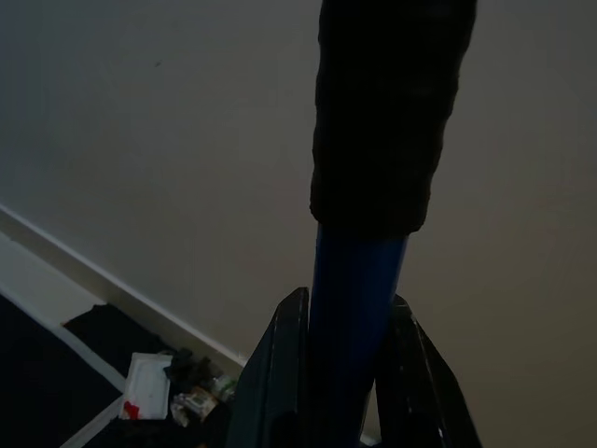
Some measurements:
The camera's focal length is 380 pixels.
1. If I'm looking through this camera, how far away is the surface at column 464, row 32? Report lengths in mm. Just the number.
57
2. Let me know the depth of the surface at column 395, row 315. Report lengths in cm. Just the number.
8.4
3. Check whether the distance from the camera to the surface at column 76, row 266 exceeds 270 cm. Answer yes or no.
no
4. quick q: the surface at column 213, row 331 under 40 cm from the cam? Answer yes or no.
no
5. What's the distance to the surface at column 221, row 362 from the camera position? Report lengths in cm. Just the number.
98.0
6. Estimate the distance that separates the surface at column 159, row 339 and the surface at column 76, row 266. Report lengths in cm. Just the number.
34.7
